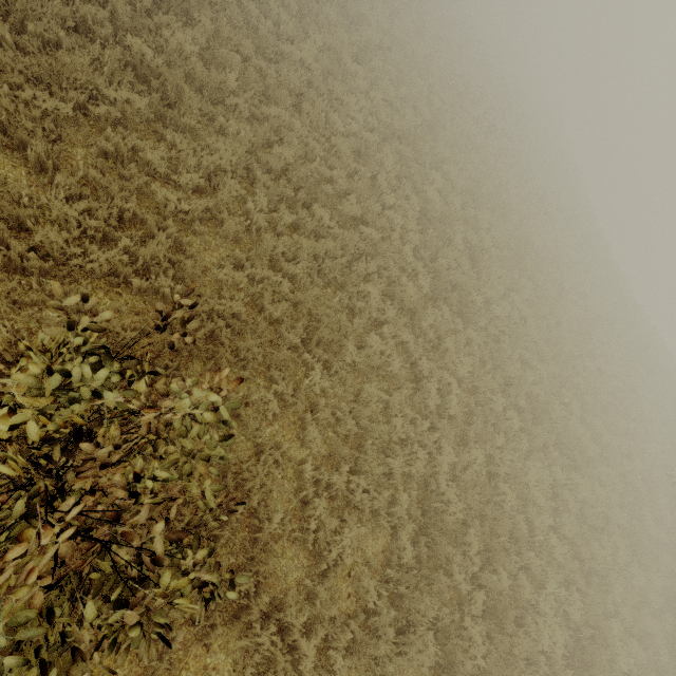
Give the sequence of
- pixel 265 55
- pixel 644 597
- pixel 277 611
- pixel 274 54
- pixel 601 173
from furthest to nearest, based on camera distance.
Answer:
pixel 601 173 → pixel 644 597 → pixel 274 54 → pixel 265 55 → pixel 277 611

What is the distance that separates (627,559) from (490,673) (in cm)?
645

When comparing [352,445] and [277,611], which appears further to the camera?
[352,445]

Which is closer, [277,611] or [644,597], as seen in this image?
[277,611]

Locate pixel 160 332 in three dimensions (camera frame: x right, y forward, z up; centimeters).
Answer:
(-122, 232, 4)

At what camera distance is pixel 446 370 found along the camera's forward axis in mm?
8094

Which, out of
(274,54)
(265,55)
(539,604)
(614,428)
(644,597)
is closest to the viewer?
(539,604)

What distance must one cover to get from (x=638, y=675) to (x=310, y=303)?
38.3 feet

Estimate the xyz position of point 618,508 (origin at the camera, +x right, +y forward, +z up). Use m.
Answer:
(8.91, 10.74, -5.42)

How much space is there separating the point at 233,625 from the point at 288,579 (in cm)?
94

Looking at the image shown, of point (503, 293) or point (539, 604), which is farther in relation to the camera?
point (503, 293)

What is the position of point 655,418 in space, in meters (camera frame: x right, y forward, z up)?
(16.40, 17.47, -4.18)

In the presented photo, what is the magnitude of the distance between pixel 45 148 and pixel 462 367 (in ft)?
29.0

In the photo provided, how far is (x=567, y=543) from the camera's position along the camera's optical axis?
866 cm

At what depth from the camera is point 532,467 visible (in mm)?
8734

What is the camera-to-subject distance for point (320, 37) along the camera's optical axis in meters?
10.4

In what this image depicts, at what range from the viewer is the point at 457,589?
6.13 meters

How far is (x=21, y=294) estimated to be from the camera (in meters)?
4.00

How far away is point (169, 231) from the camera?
5.11 m

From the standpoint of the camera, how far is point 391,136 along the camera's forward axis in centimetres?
1126

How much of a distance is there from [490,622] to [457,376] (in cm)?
472

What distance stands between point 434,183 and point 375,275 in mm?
6134

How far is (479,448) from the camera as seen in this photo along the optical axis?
25.4ft
